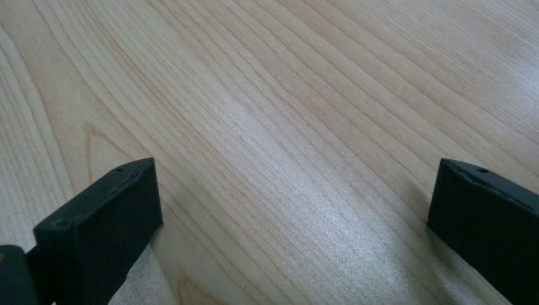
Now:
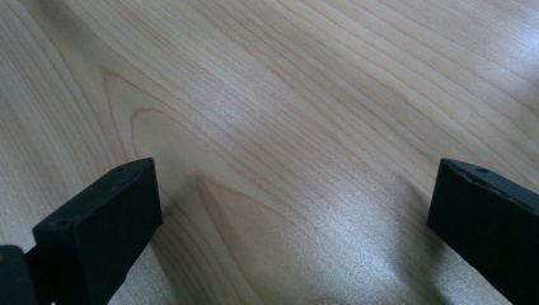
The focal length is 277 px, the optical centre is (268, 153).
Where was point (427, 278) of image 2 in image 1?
moved
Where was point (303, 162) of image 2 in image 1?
[304, 266]
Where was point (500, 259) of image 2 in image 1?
on the gripper
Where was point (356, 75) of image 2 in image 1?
[374, 153]
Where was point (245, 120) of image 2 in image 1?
[241, 204]
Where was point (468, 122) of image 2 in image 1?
hidden
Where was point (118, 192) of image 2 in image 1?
on the gripper
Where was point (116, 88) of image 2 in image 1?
[99, 151]
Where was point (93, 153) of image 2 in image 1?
hidden
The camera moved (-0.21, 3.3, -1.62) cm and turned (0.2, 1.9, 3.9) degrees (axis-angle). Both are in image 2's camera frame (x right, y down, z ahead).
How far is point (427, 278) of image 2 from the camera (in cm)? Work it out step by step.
In image 1: it moved, so can't triangulate
Depth by eye ≈ 8.8 cm
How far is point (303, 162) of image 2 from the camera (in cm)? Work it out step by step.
In image 1: (304, 266)
Lens distortion: small
With the camera's turn undone = (304, 266) rotated by (-0.2, -1.9, -3.9) degrees = (302, 264)
Disparity in y = 264 − 162 = 102 px
Pixels from centre = 264 − 153 = 111 px
Depth = (focal length × move down − pixels from centre × move ahead) ÷ disparity = (277 × 3.3 − 111 × (-1.62)) ÷ 102 = (914.1 − (-179.82)) ÷ 102 = 1093.92 ÷ 102 = 10.7 cm
